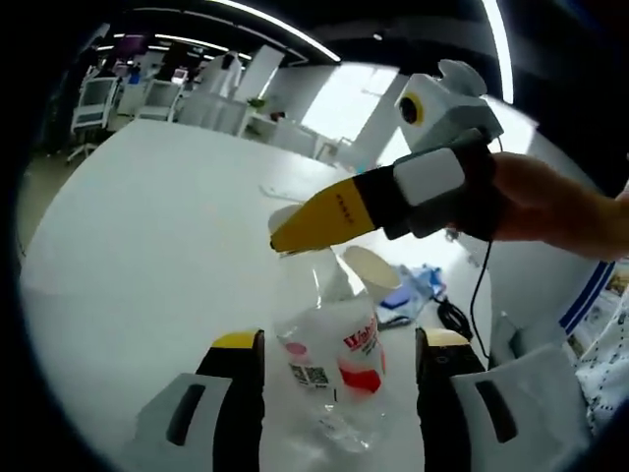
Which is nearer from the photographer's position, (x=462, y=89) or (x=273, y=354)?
(x=462, y=89)

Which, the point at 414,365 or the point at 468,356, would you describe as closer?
the point at 468,356

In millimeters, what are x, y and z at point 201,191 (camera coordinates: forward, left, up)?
(308, 235, 92)

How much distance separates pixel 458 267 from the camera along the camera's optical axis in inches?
33.42

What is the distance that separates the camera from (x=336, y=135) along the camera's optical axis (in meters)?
3.387

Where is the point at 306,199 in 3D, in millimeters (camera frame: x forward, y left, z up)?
(528, 73, 114)

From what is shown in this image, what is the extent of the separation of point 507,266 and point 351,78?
4.061m

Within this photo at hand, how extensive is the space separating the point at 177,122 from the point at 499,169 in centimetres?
151.5

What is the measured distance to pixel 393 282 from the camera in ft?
0.725

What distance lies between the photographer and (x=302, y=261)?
117mm

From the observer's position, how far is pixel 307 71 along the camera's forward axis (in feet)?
12.725

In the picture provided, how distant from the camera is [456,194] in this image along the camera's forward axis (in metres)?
0.084

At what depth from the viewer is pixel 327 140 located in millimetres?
3453

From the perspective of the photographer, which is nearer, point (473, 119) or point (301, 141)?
point (473, 119)

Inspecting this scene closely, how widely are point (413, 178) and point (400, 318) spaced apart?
10.27 inches

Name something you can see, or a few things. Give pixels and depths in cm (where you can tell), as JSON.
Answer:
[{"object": "white bench", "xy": [146, 247]}, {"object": "black cable", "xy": [455, 317]}, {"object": "paper cup", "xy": [369, 265], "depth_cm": 23.3}, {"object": "clear plastic bottle", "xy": [339, 368]}]

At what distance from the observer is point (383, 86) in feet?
8.893

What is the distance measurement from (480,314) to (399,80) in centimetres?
350.8
